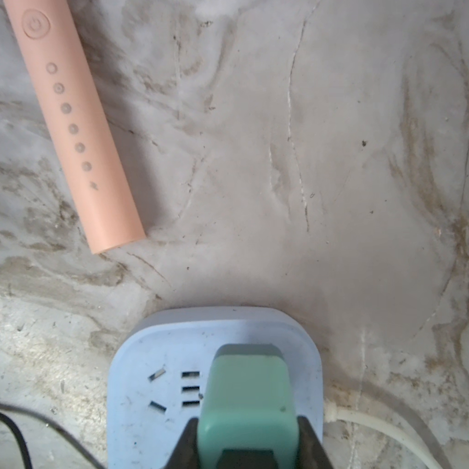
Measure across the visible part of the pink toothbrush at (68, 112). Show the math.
True size: about 2.3 cm
Edges: (45, 120), (100, 101)
Apparent size = sqrt((100 - 45)^2 + (120 - 101)^2) = 58 px
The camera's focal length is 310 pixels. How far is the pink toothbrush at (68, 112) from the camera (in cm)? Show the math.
Depth = focal length * true size / apparent size = 310 * 2.3 / 58 = 12.3 cm
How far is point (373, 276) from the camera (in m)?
0.174
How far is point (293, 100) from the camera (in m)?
0.160
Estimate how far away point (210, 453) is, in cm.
7.6
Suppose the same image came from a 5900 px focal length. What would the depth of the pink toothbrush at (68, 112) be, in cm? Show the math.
Depth = focal length * true size / apparent size = 5900 * 2.3 / 58 = 234.0 cm
